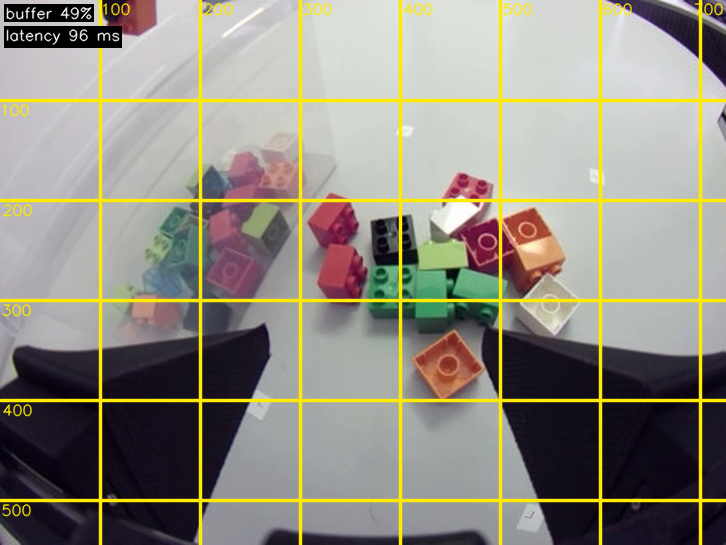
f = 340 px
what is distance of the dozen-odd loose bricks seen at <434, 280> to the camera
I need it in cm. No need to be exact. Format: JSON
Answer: {"answer_cm": 21}
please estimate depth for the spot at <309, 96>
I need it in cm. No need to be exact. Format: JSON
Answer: {"answer_cm": 24}
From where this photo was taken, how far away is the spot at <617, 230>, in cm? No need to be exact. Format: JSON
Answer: {"answer_cm": 23}
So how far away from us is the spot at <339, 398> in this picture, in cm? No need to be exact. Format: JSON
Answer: {"answer_cm": 22}
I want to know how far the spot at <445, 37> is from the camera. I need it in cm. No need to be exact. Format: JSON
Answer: {"answer_cm": 42}
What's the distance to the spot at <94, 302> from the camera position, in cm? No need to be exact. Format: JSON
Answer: {"answer_cm": 13}
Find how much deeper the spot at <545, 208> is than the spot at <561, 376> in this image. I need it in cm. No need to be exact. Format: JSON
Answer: {"answer_cm": 19}
